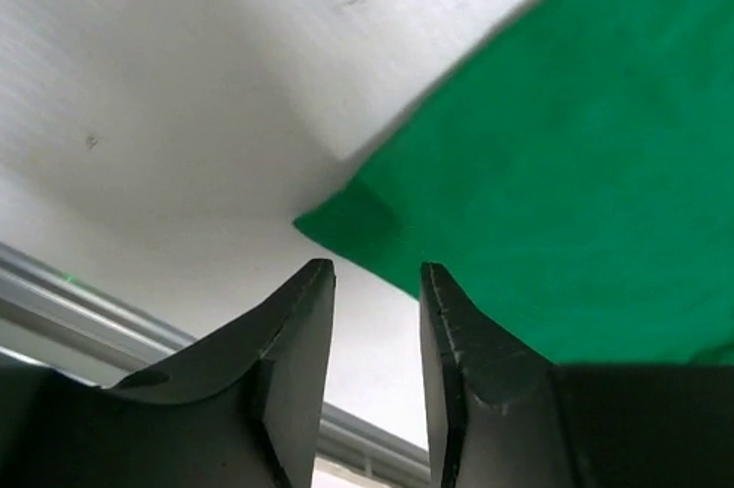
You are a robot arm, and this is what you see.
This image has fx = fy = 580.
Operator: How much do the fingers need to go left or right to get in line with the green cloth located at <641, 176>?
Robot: Just about 7.6 centimetres to the right.
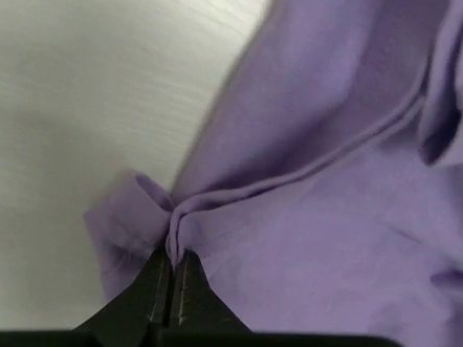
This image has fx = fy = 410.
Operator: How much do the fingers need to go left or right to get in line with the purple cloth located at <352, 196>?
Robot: Just about 6.5 centimetres to the right.
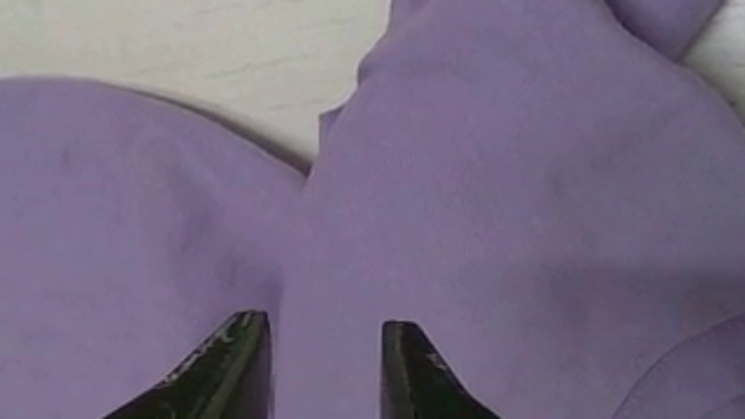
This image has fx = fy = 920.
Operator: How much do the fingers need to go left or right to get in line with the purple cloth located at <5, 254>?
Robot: Just about 15.1 centimetres to the left.
